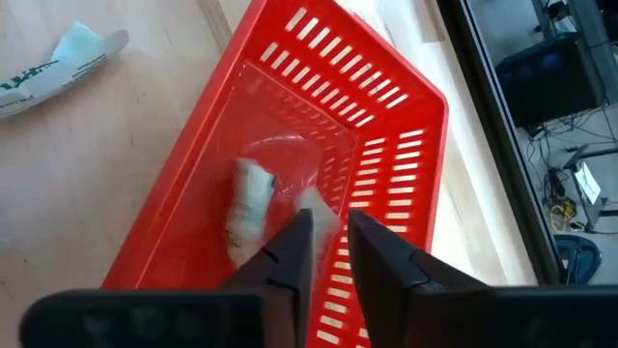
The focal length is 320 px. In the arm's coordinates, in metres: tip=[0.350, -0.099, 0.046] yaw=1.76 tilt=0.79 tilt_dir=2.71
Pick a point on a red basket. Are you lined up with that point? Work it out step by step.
Red basket: at (319, 105)
Going straight down, the gripper lands at: (270, 234)
Offset right in the image ≈ 0.029 m
Offset up in the image ≈ 0.075 m
Image right, in the arm's axes = (cos(yaw), sin(yaw)) = (cos(1.76), sin(1.76)) = (-0.188, 0.982)
Image up, in the arm's axes = (-sin(yaw), cos(yaw)) = (-0.982, -0.188)
Move = offset right * image right + offset up * image up = 0.029 * (-0.188, 0.982) + 0.075 * (-0.982, -0.188) = (-0.079, 0.014) m
New position = tip + move = (0.350, -0.099) + (-0.079, 0.014) = (0.271, -0.085) m
Distance to move = sqrt((-0.079)^2 + 0.014^2) = 0.080 m
Lined up (within 0.02 m)? 0.080 >= 0.02, so no
